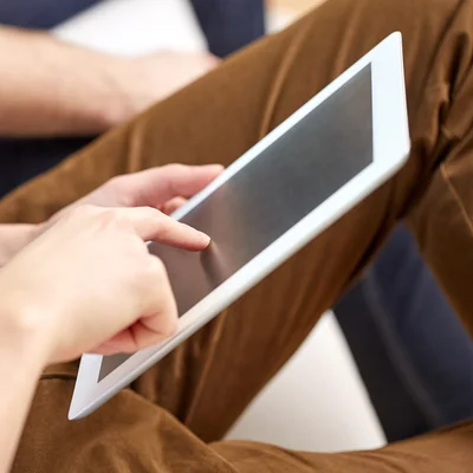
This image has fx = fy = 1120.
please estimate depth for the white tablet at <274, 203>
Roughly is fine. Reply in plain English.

Estimated at 75 cm.

